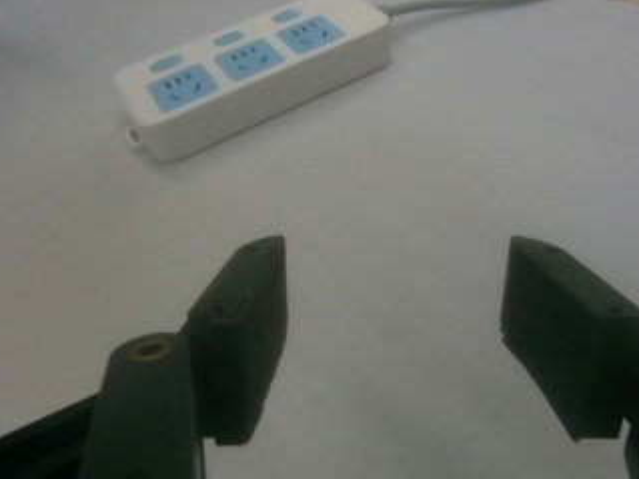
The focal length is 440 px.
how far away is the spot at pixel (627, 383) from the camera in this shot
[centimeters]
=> Roughly 6.6 cm.
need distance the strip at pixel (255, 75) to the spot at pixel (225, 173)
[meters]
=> Roughly 0.058 m.
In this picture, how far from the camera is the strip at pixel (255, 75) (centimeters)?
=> 24.9 cm, roughly.
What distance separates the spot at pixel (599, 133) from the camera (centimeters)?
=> The camera is 22.6 cm from the spot at pixel (599, 133).
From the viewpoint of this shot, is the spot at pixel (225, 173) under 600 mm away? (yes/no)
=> Yes
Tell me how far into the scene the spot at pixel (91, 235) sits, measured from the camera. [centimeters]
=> I'd say 23.7 cm.
